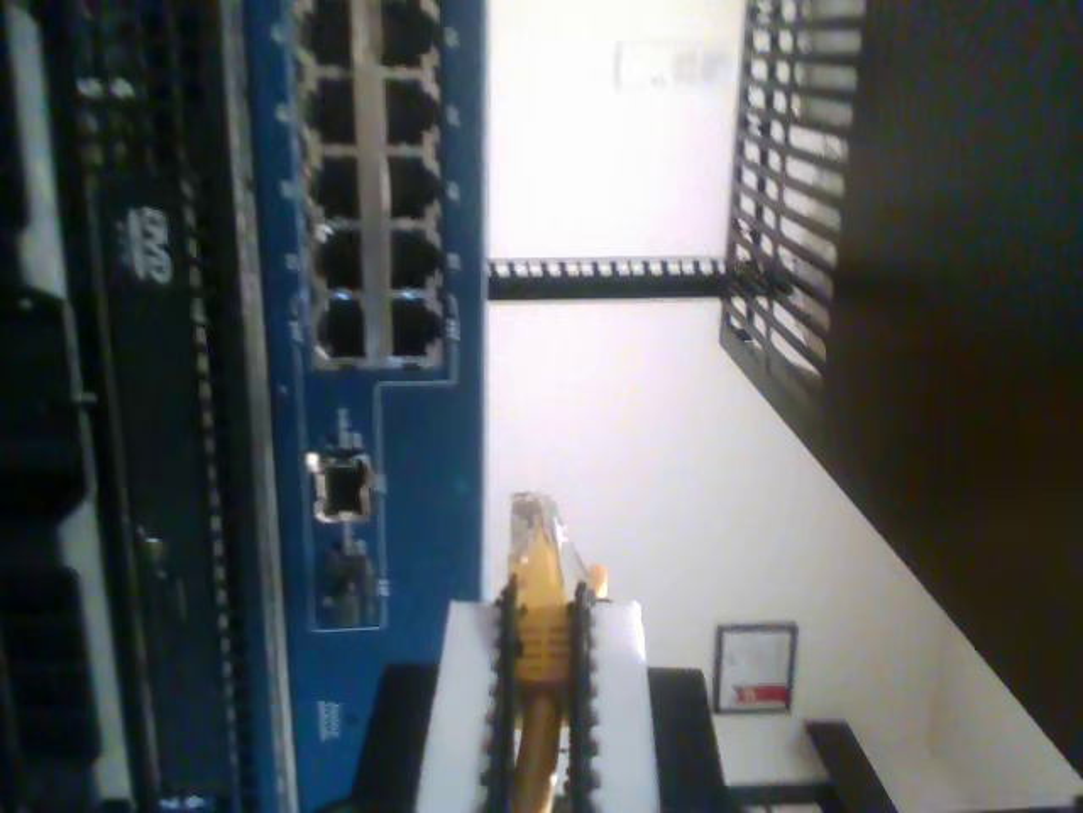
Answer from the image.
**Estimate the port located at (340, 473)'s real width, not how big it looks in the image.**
1.1 cm.

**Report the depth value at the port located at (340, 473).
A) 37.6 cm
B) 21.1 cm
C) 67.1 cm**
B)

